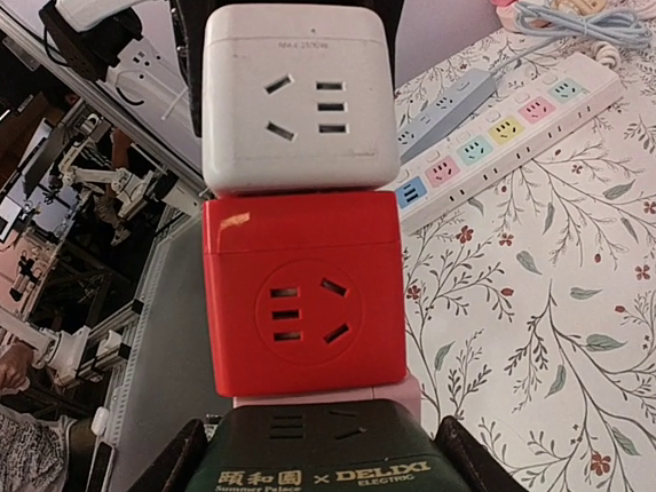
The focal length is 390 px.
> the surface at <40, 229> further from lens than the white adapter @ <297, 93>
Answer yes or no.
Yes
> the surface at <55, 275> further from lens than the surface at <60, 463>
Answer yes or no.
Yes
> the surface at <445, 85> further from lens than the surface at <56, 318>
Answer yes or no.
No
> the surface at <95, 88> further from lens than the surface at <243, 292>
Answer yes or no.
Yes
